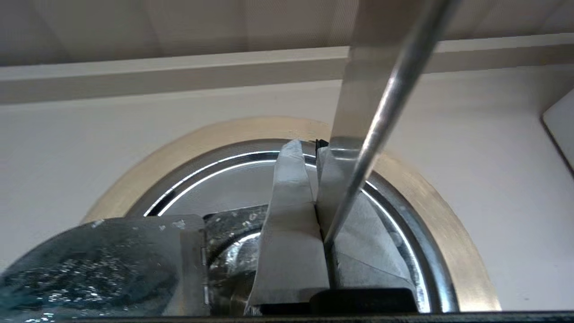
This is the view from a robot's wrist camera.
From the surface at [323, 67], how far is the surface at [435, 112]? No need to be exact.
12 centimetres
What's the front-to-back distance from the surface at [362, 252] to the surface at [451, 285], relative to the camera? No need to be exact.
12 centimetres
Estimate the camera's range to the surface at [406, 141]. No need to be exact.
26 centimetres
Give the depth of the surface at [435, 112] relative to the camera. No need to be exact.
28 centimetres
Estimate how far from the lens the surface at [323, 67] is. No need to be exact.
27 centimetres
Given 37 centimetres, is the surface at [499, 279] nearer the camera than that? Write 1 for yes and 0 for no.
1
How far does the surface at [214, 39] lie from the point of view of this shot? No need to be exact.
24 centimetres
